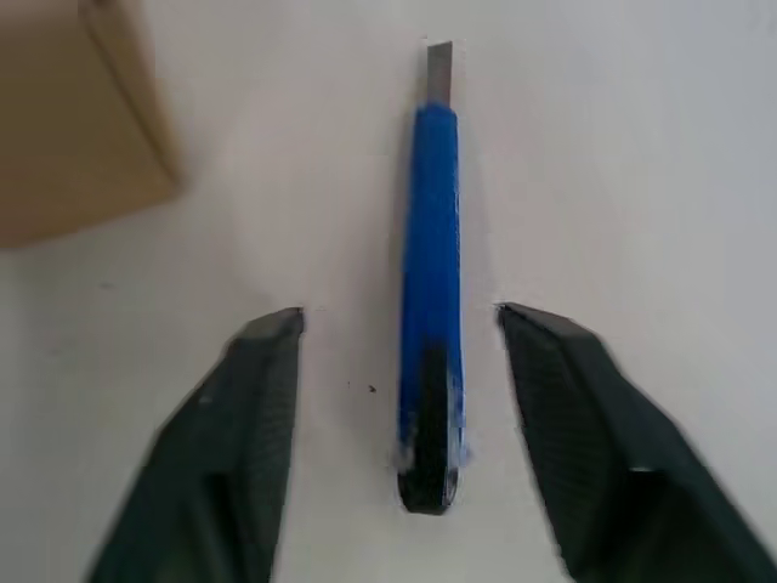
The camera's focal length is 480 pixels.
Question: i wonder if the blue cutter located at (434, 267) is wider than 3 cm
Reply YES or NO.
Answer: NO.

